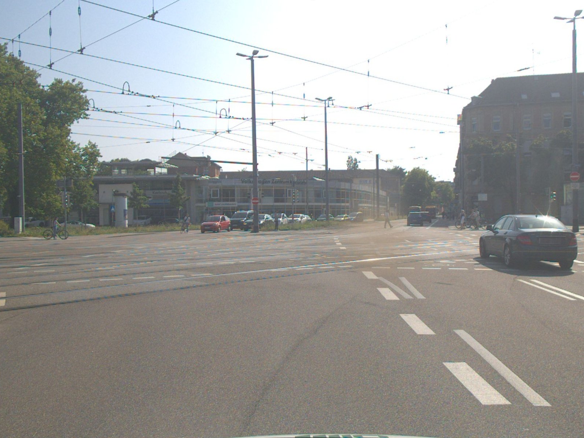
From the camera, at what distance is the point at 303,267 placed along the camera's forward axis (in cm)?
1629

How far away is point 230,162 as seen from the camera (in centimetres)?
4832

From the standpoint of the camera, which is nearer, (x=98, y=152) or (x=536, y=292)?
(x=536, y=292)

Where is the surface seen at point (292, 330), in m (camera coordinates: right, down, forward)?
(0.01, 1.43, 7.92)

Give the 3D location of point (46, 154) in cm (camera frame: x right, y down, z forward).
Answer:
(-2809, -699, 6830)

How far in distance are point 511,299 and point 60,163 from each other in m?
62.1

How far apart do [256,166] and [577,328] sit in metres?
40.7

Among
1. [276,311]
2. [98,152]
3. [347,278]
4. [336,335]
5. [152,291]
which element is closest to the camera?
[336,335]

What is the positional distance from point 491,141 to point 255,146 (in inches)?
1471

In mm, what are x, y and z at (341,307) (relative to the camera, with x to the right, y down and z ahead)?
(834, 1413, 9914)

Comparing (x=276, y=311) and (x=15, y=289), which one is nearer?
(x=276, y=311)

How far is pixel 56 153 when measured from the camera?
64.0 meters

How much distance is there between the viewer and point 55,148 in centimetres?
6457

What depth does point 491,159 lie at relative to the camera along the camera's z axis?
70.3 m

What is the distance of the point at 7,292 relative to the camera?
11719 mm

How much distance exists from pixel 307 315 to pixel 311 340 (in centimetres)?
164

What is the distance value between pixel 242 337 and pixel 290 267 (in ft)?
29.2

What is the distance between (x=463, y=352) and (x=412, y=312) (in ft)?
9.45

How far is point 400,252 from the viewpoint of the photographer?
21.4 m

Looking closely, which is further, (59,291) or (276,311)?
(59,291)

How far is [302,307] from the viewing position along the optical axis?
9.76 meters

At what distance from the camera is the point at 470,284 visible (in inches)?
496

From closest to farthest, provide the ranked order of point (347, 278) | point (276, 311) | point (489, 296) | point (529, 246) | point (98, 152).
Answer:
point (276, 311)
point (489, 296)
point (347, 278)
point (529, 246)
point (98, 152)
